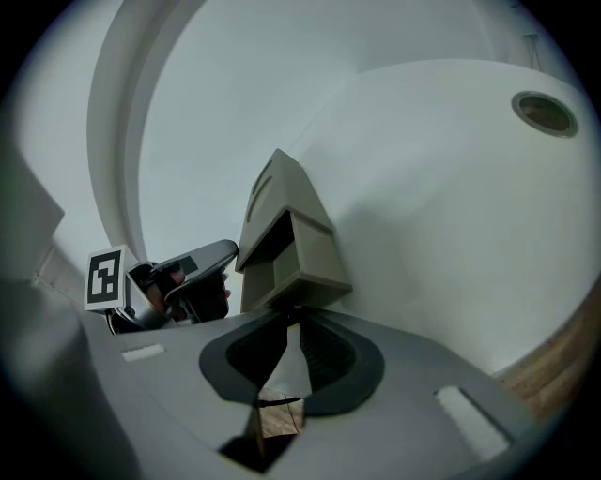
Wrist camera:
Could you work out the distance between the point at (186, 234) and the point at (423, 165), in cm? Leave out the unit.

96.8

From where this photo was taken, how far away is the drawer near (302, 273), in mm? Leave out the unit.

96

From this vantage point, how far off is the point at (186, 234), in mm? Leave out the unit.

689

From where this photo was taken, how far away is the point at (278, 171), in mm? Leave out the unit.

178

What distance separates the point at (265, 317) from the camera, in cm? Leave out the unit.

8.6

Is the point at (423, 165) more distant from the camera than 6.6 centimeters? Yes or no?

Yes

